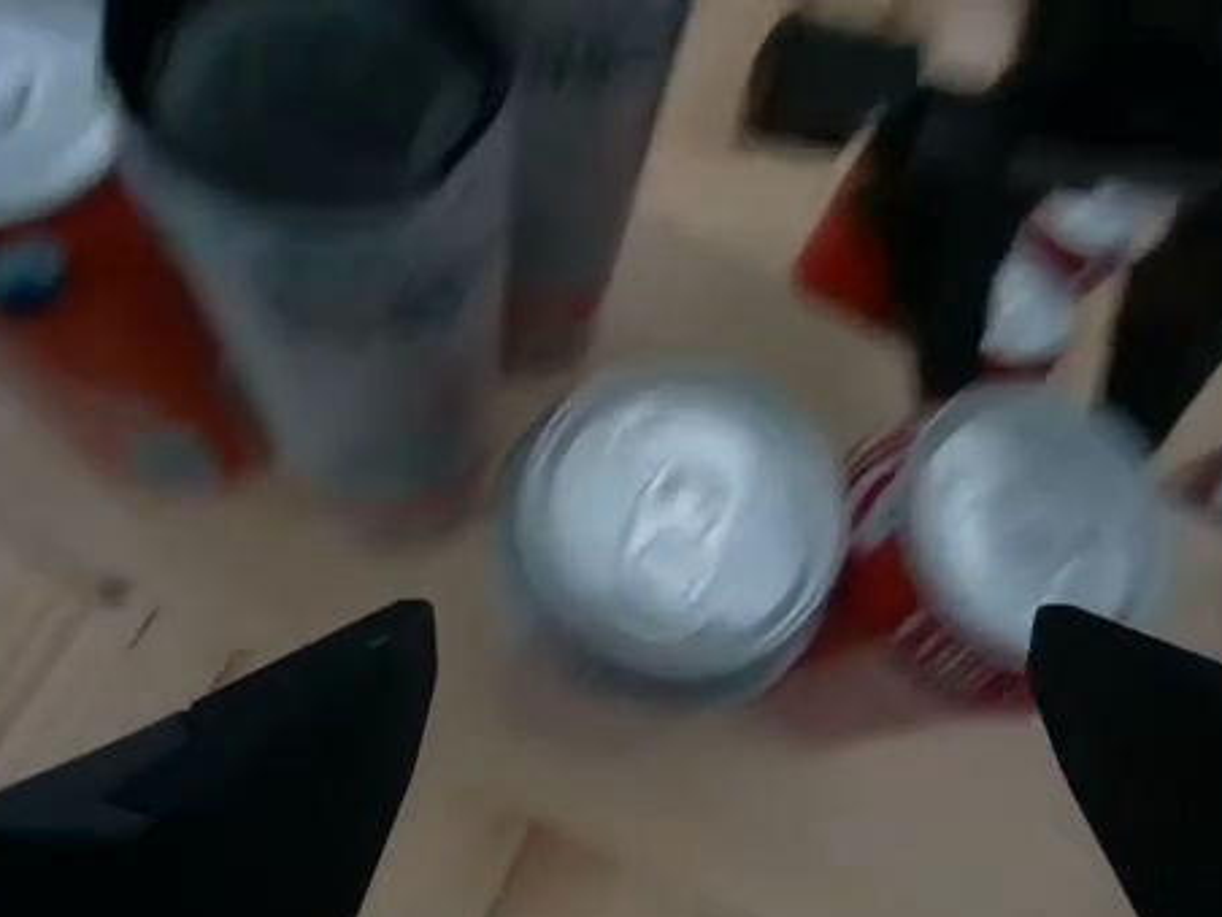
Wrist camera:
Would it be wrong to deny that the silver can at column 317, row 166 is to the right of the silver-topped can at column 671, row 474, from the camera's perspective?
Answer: No.
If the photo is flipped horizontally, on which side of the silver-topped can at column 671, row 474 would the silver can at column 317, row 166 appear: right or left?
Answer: Right.
